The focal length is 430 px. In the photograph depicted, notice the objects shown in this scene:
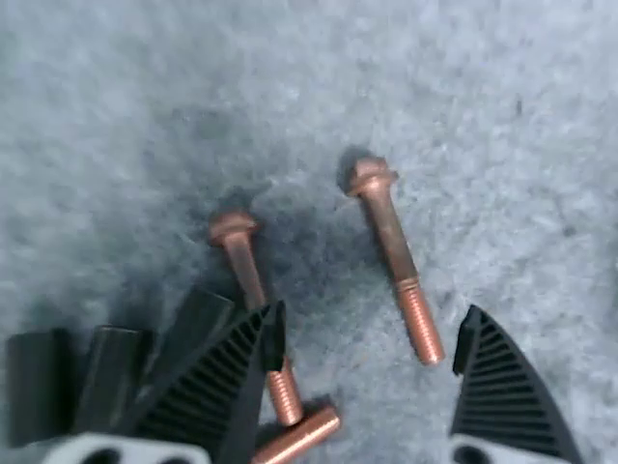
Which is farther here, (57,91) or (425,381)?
(57,91)

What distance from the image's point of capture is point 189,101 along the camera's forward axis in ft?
0.575

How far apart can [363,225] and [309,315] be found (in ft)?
0.127

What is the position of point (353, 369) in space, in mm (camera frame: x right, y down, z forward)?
(12, 47, 151)

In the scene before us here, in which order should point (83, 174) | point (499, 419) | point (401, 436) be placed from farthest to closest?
point (83, 174)
point (401, 436)
point (499, 419)

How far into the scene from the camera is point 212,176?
0.167 m

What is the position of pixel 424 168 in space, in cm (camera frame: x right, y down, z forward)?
(4.1, -2.5, 17.0)

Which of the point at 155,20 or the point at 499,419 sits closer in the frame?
the point at 499,419

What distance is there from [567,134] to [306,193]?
0.107 m

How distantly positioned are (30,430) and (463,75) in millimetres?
199

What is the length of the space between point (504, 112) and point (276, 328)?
0.425 feet

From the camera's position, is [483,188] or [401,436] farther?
[483,188]

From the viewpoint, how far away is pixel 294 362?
0.495ft

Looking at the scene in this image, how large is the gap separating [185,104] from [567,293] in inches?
6.36

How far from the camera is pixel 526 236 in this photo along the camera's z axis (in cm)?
16.3

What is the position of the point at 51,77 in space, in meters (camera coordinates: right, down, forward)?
(-0.109, -0.063, 0.177)

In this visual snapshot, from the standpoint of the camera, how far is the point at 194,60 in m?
0.180

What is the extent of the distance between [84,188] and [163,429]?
0.119m

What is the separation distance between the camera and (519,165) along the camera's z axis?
17.1cm

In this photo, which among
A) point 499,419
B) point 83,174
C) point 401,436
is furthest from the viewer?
point 83,174

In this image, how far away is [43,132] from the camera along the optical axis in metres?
0.170

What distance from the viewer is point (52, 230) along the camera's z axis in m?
0.161

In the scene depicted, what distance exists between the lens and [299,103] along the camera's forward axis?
17.6 cm
